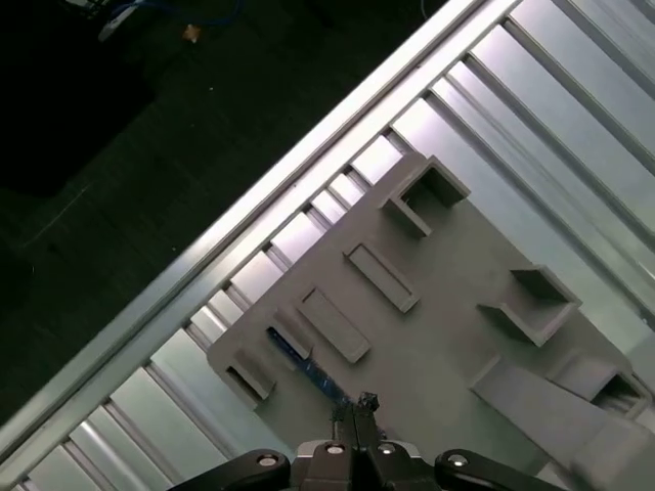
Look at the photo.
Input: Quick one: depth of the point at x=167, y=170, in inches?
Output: Depth: 43.6 inches.
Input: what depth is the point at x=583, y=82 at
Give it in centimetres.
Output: It's roughly 28.9 centimetres from the lens.
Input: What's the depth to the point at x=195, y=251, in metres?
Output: Approximately 0.287 metres.
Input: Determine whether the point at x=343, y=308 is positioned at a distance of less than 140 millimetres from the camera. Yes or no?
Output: No
